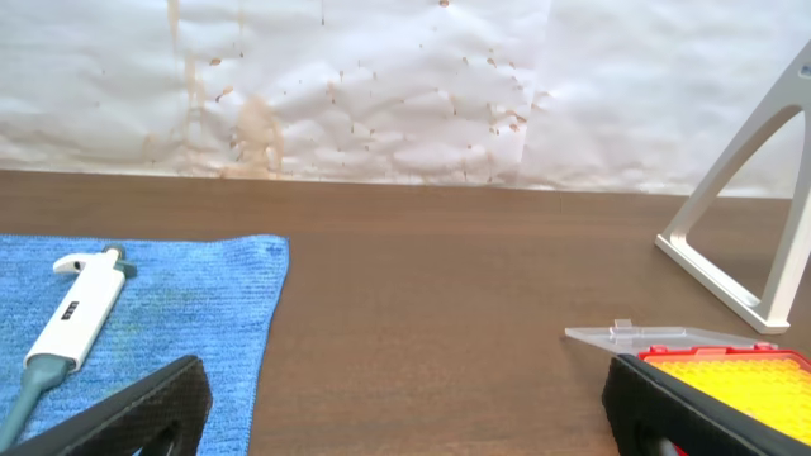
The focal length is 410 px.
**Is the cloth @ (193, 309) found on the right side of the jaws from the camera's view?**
No

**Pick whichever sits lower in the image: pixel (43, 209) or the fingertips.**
The fingertips

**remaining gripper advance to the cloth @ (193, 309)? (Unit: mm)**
196 mm

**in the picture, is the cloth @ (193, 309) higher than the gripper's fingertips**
Yes

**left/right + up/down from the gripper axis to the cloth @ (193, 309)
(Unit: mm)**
185 mm left, 140 mm down

